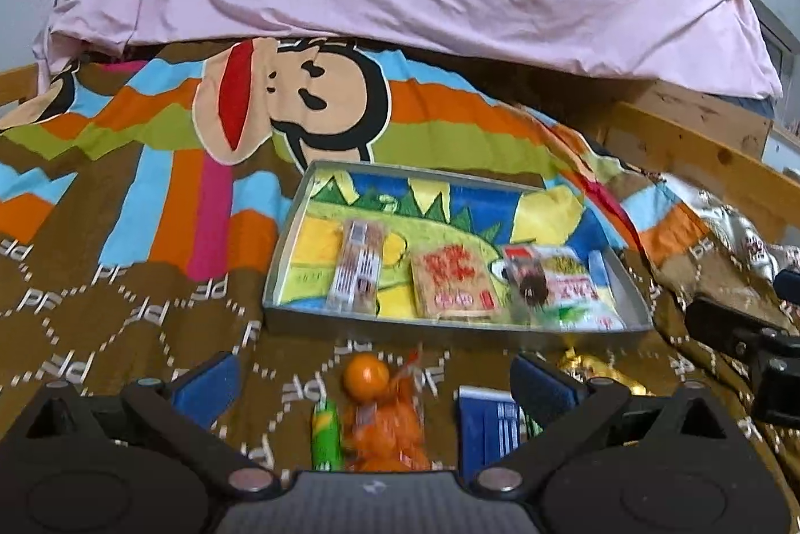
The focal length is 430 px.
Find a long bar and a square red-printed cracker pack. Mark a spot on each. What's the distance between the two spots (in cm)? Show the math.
Long bar: at (357, 265), depth ≈ 37.3 cm
Square red-printed cracker pack: at (453, 282), depth ≈ 38.4 cm
Difference across the image ≈ 8.8 cm
Depth difference = 38.4 - 37.3 = 1.1 cm
Total distance = sqrt(difference across the image^2 + depth difference^2) = sqrt(8.8^2 + 1.1^2) = 8.9 cm
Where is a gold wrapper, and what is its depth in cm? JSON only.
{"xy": [595, 368], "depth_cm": 31.3}
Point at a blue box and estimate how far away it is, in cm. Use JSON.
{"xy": [480, 423], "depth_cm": 26.7}
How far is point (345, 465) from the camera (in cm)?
22.2
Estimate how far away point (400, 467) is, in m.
0.219
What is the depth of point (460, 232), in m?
0.487
